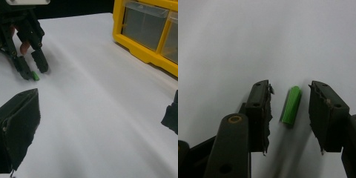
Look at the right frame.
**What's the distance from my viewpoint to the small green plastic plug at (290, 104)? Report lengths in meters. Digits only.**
0.106

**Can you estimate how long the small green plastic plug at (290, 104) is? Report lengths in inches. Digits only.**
1.0

